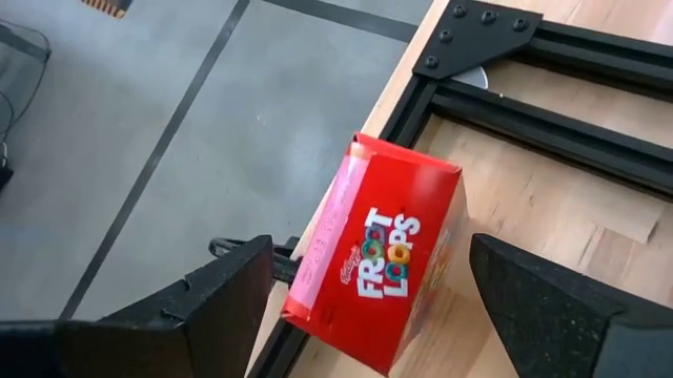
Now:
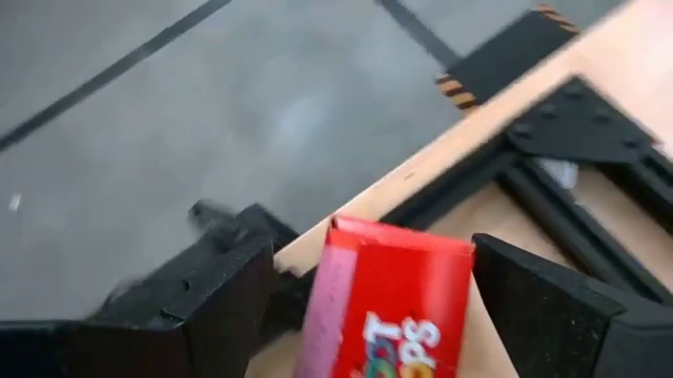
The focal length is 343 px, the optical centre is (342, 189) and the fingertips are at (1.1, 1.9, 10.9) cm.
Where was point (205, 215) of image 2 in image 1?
[218, 249]
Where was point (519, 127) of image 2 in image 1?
[426, 61]
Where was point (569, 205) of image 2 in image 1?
[496, 101]
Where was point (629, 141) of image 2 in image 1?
[517, 26]
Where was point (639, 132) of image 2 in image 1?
[523, 14]
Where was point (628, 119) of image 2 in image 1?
[509, 8]
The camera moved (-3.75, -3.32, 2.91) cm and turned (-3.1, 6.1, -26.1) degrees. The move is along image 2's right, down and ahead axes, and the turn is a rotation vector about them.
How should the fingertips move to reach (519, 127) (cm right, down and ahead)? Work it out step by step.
Match in image 1: (426, 61)
Lens distortion: small
With the camera's turn undone = (426, 61) rotated by (3.1, -6.1, 26.1) degrees = (441, 86)
Parallax in x = 441 - 519 = -78 px
Pixels from centre = 441 - 342 = 99 px
Depth = (focal length * move right - pixels from centre * move ahead) / parallax = (343 * (-3.75) - 99 * 2.91) / (-78) = (-1286.25 - 288.09) / (-78) = -1574.34 / (-78) = 20.2 cm
Right of the camera = (x - centre x) * depth / focal length = (519 - 342) * 20.2 / 343 = 10.4 cm
Down from the camera = (y - centre y) * depth / focal length = (127 - 189) * 20.2 / 343 = -3.7 cm
From the fingertips = (right, down, depth) - fingertips = (10.4, -3.7, 20.2) - (1.1, 1.9, 10.9) = (9.3, -5.6, 9.3) cm
Between the fingers? no
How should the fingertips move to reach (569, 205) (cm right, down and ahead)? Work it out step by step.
Match in image 1: (496, 101)
Lens distortion: small
With the camera's turn undone = (496, 101) rotated by (3.1, -6.1, 26.1) degrees = (482, 153)
Parallax in x = 482 - 569 = -87 px
Pixels from centre = 482 - 342 = 140 px
Depth = (focal length * move right - pixels from centre * move ahead) / parallax = (343 * (-3.75) - 140 * 2.91) / (-87) = (-1286.25 - 407.4) / (-87) = -1693.65 / (-87) = 19.5 cm
Right of the camera = (x - centre x) * depth / focal length = (569 - 342) * 19.5 / 343 = 12.9 cm
Down from the camera = (y - centre y) * depth / focal length = (205 - 189) * 19.5 / 343 = 0.9 cm
From the fingertips = (right, down, depth) - fingertips = (12.9, 0.9, 19.5) - (1.1, 1.9, 10.9) = (11.8, -1.0, 8.6) cm
Between the fingers? no
